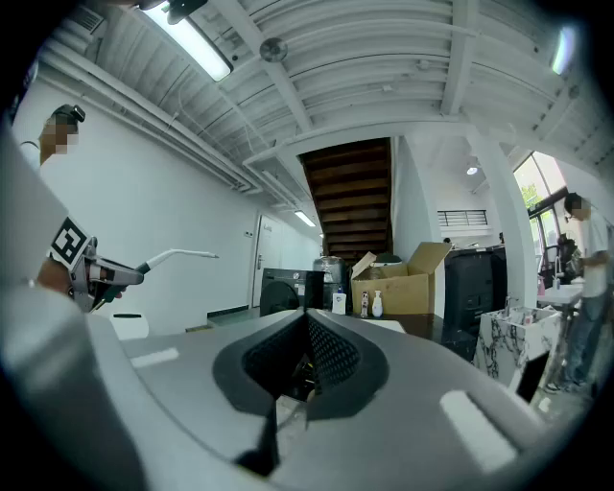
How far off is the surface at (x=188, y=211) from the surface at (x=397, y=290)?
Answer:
251 cm.
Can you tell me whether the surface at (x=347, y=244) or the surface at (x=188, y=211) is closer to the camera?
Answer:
The surface at (x=188, y=211).
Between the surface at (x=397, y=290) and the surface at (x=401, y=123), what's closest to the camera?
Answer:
The surface at (x=397, y=290).
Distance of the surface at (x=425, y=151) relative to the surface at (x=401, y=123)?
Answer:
67 cm.
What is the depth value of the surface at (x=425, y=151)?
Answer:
143 cm.
